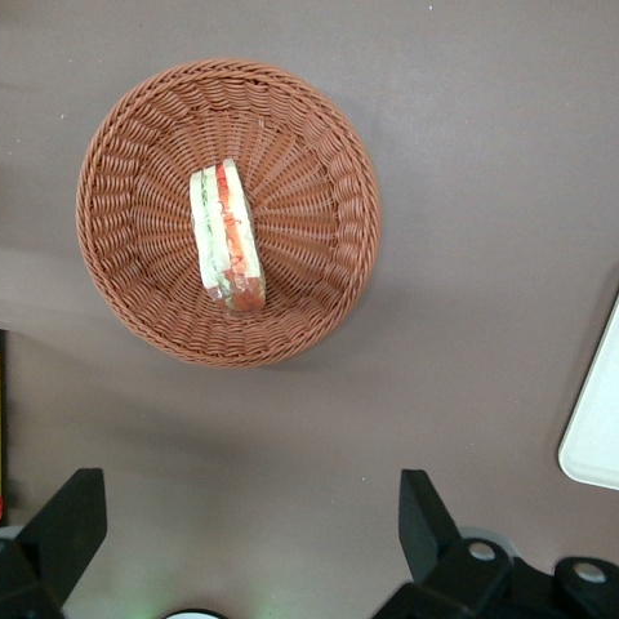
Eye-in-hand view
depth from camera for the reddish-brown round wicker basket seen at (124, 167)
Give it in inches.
19.6 in.
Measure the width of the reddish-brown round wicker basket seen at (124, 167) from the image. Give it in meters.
0.291 m.
